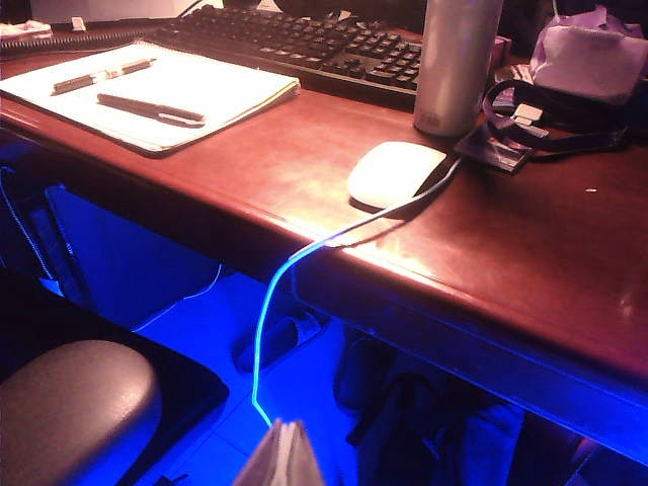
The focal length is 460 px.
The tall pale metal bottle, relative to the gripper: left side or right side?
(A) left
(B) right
B
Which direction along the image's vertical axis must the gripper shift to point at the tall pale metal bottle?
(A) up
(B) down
A
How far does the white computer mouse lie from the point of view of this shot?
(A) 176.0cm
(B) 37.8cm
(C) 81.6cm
B
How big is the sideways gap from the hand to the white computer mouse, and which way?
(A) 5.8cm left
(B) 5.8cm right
B
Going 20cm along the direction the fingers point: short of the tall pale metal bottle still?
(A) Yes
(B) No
A
